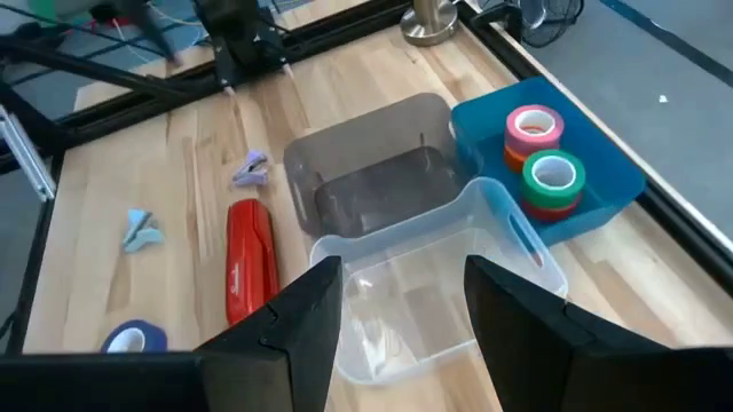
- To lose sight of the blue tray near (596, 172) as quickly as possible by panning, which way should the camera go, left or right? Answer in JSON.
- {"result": "left"}
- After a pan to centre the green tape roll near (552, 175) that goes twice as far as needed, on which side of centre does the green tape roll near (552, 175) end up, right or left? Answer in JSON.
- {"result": "left"}
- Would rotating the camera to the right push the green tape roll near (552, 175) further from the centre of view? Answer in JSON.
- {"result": "no"}
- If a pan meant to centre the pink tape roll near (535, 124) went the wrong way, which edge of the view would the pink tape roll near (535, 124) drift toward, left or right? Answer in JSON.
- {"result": "right"}
